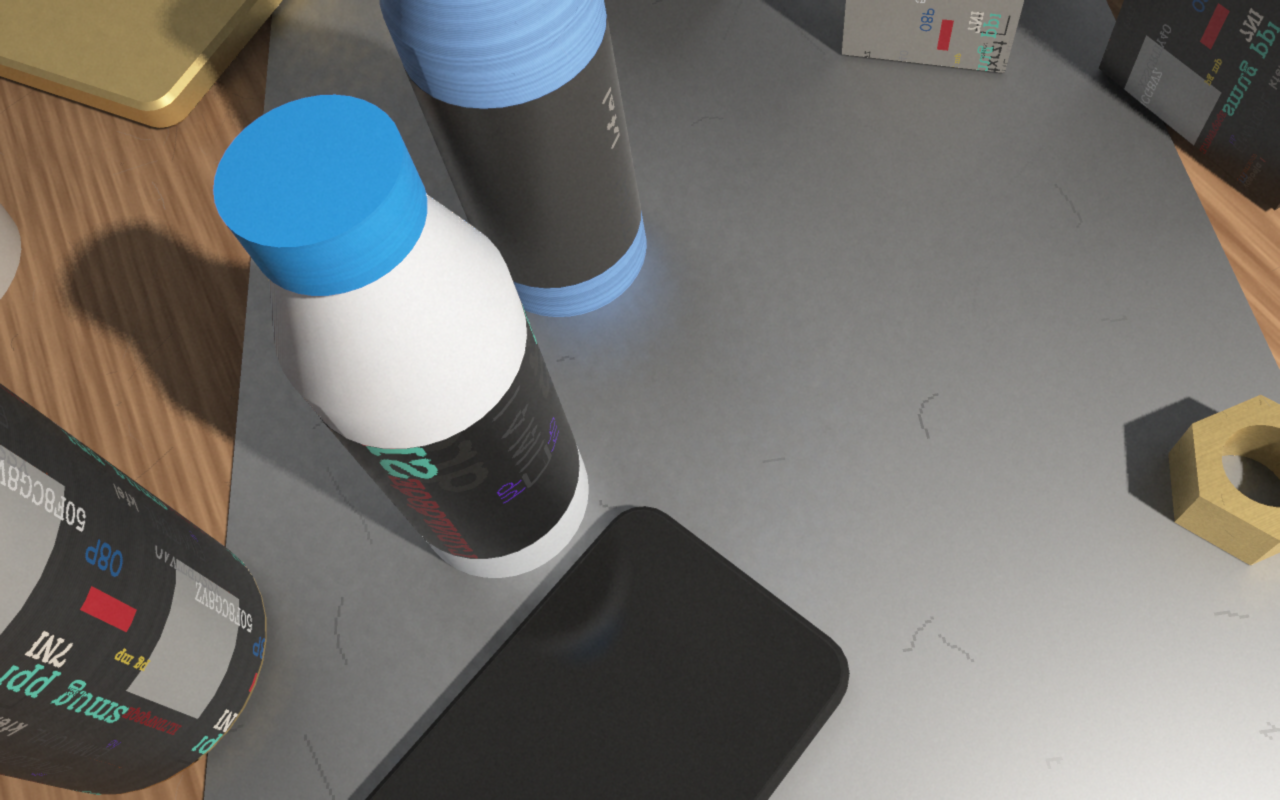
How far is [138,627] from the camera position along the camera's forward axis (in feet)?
0.677

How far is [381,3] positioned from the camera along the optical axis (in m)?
0.220

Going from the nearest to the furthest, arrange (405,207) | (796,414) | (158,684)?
(405,207), (158,684), (796,414)

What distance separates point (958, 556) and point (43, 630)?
197 millimetres

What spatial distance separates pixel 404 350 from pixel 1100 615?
0.173 m

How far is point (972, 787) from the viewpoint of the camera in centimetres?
22.8

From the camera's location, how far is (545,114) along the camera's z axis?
0.228 metres

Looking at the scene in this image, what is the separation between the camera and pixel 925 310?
28.6 centimetres

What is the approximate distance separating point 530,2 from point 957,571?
16.3 centimetres

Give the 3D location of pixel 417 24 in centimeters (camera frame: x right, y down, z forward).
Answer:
(-4.5, -7.7, 21.1)

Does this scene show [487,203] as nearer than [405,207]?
No

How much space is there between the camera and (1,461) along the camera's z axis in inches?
6.71

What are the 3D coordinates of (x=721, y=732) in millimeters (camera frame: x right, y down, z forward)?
(18, 75, 232)

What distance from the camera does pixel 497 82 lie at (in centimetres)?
21.7

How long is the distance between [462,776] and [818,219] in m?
0.181

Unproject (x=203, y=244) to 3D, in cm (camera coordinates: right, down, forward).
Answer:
(-13.9, -5.0, 32.9)

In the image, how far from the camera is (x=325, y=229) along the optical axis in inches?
6.00

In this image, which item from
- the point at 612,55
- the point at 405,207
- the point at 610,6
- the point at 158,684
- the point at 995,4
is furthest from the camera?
the point at 610,6

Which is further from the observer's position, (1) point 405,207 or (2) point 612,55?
(2) point 612,55

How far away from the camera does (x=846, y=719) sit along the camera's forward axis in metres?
0.238

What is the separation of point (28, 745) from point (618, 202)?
7.02 inches

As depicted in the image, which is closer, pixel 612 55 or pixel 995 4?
pixel 612 55

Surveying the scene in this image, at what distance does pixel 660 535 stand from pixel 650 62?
169 millimetres
